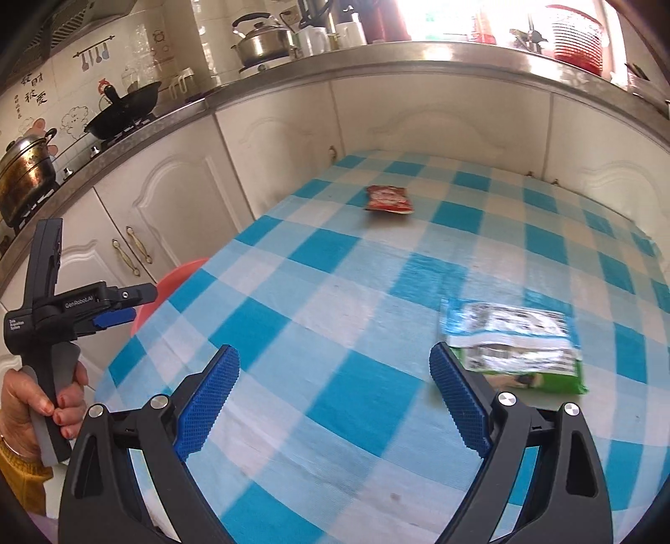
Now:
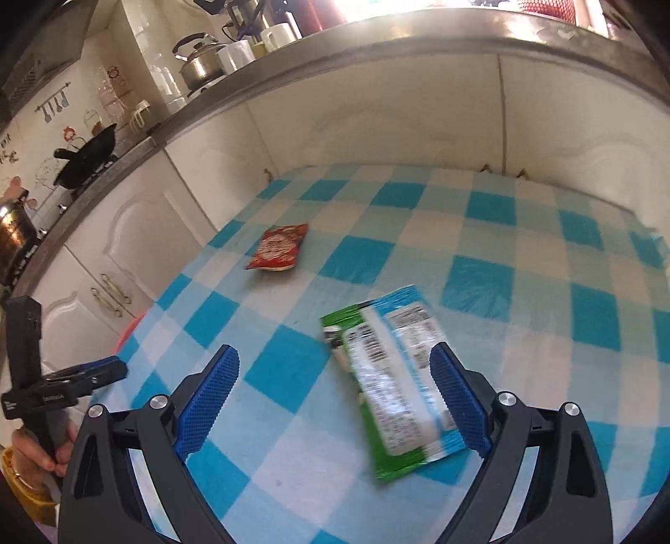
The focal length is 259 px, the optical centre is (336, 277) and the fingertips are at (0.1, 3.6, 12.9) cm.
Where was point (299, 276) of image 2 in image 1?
[414, 224]
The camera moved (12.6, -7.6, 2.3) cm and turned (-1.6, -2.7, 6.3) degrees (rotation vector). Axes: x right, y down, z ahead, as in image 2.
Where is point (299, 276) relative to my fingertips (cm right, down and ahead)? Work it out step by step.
In image 1: (414, 224)
Lens distortion: small
With the camera's turn undone = (414, 224) rotated by (1.6, 2.7, -6.3) degrees = (421, 206)
Disparity in x = 421 - 299 = 122 px
Pixels from centre = 421 - 336 = 85 px
Depth = (focal length · move right - pixels from centre · move ahead) / disparity = (259 · 12.6 - 85 · 2.3) / 122 = (3263.4 - 195.5) / 122 = 3067.9 / 122 = 25.1 cm
Right of the camera = (x - centre x) · depth / focal length = (299 - 336) · 25.1 / 259 = -3.6 cm
Down from the camera = (y - centre y) · depth / focal length = (276 - 277) · 25.1 / 259 = -0.1 cm
From the fingertips = (right, down, depth) - fingertips = (-3.6, -0.1, 25.1) - (0.1, 3.6, 12.9) = (-3.7, -3.7, 12.2) cm
Would the fingertips close on that exact spot? no
